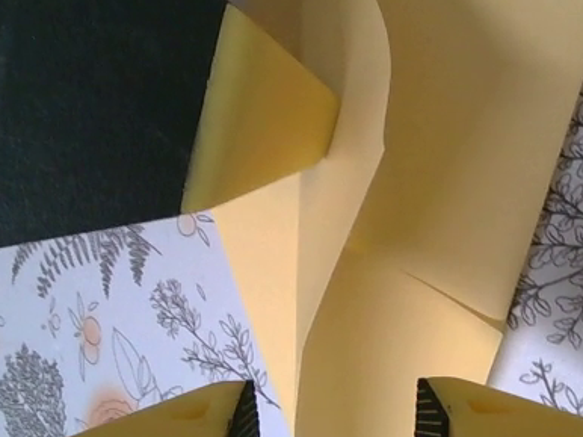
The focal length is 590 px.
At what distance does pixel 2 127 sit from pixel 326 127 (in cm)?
6.1

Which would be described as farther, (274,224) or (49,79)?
(274,224)

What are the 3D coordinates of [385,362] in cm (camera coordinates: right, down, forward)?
(2.3, 3.4, 14.2)

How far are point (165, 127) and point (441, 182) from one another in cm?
6.6

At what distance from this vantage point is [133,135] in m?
0.094

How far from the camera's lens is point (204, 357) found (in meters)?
0.186

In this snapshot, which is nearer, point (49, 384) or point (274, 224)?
point (274, 224)

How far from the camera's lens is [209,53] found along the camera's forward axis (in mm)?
93

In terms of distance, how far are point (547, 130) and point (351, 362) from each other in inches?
2.81

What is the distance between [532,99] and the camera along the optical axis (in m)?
0.118

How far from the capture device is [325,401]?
0.491 ft

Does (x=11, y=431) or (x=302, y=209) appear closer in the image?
(x=302, y=209)

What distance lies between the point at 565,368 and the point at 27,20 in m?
0.115

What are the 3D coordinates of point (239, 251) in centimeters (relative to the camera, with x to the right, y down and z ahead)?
(-1.5, 0.9, 17.3)

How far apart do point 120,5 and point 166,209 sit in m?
0.033

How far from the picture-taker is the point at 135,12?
0.088m

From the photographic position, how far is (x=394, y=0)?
0.136m

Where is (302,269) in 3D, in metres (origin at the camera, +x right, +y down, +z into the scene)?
(0.003, 0.013, 0.152)

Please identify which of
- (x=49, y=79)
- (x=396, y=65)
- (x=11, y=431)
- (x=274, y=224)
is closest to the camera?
(x=49, y=79)

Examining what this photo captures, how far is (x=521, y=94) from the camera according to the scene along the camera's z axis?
119mm

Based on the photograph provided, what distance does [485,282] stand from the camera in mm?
127

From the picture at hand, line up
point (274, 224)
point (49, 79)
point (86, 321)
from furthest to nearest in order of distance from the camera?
point (86, 321), point (274, 224), point (49, 79)
